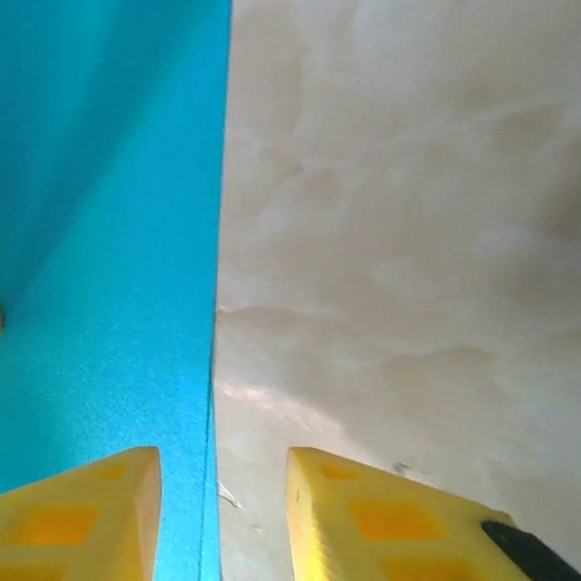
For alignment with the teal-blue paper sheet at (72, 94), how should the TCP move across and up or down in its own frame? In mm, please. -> You'd move 38 millimetres to the left and 62 millimetres up.
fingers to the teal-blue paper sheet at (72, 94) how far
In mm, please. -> It's 97 millimetres.
